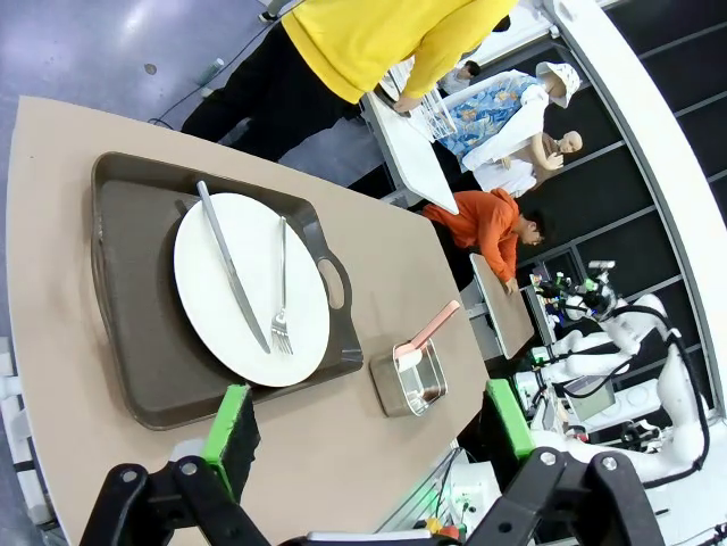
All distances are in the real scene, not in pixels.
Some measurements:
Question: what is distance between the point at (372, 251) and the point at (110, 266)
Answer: 1.9 feet

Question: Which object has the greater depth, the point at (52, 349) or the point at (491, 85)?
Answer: the point at (491, 85)

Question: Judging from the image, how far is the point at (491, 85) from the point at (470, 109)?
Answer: 0.6 feet

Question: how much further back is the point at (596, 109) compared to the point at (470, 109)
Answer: 6.1 feet

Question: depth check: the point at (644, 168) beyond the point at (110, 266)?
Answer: yep

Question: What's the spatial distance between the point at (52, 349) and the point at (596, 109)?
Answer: 16.8 feet

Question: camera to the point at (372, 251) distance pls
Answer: 2.8 feet

